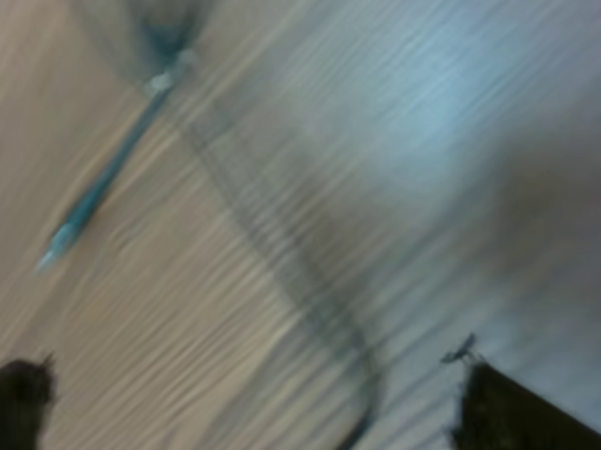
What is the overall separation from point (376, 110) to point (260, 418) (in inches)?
5.63

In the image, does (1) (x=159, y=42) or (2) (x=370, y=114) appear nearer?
(2) (x=370, y=114)

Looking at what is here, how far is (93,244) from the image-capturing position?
248 millimetres

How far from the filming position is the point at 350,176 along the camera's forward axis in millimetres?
197

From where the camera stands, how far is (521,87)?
17.2cm

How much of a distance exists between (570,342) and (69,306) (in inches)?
9.02

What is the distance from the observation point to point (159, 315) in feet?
0.787

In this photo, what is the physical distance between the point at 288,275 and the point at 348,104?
74 millimetres

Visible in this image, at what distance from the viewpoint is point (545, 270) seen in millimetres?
179

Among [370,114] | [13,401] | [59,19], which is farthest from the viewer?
[59,19]

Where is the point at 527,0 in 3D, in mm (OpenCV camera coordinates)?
(74, -73, 167)

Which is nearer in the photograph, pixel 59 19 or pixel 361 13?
pixel 361 13

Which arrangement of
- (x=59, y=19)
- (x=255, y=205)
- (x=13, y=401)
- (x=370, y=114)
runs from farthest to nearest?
(x=59, y=19) > (x=255, y=205) > (x=370, y=114) > (x=13, y=401)

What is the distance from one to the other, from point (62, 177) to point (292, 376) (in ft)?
0.496

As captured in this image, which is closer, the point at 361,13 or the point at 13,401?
the point at 13,401

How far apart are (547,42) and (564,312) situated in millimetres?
90

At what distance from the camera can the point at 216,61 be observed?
8.20 inches

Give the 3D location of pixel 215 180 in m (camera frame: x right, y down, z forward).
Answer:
(-0.038, -0.019, 0.218)

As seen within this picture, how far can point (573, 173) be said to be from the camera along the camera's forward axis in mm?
171

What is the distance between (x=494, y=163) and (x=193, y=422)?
7.01 inches

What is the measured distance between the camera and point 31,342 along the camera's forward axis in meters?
0.276

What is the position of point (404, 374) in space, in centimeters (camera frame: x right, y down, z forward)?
(4.0, 5.8, 20.2)

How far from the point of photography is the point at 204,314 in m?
0.231
